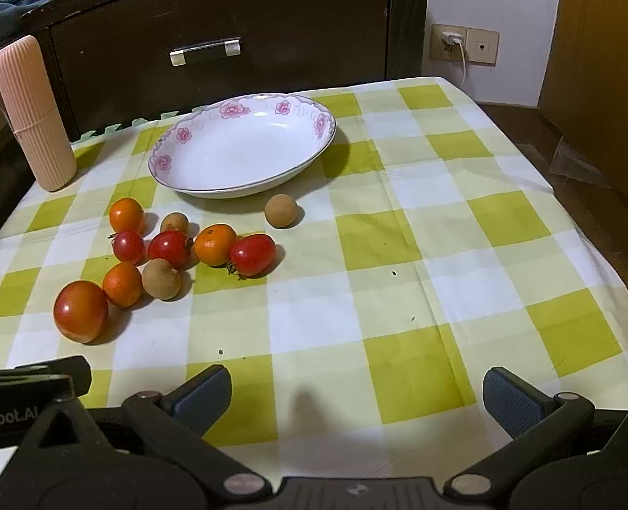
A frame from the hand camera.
What is the depth value of the point at (328,54)? No need to be exact. Reply in plain English.
17 in, roughly.
Let me know the depth of the point at (334,357). No need to be exact. Reply in plain English.
The depth is 9 in.
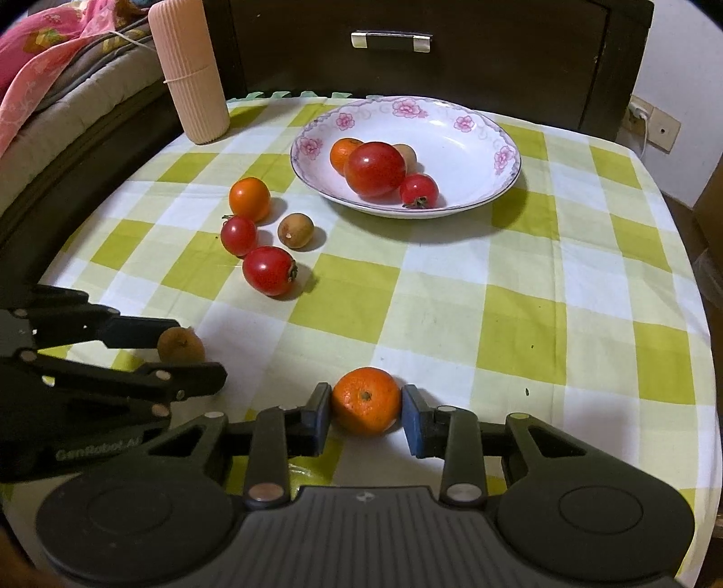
What is the depth value of the point at (135,113)? No need to be exact. Reply in plain English.
12 in, roughly.
Let me know the depth of the point at (398,82). No need to be exact. Reply in plain English.
The depth is 13 in.
